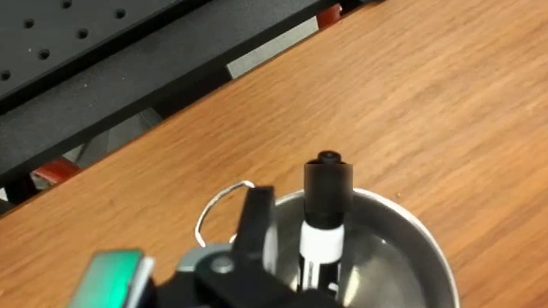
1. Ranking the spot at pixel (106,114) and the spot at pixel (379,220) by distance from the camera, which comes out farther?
The spot at pixel (106,114).
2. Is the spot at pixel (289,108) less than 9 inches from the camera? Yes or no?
No.
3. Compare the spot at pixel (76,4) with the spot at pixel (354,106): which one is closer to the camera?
The spot at pixel (354,106).
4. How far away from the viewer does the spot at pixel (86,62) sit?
14.0 inches.
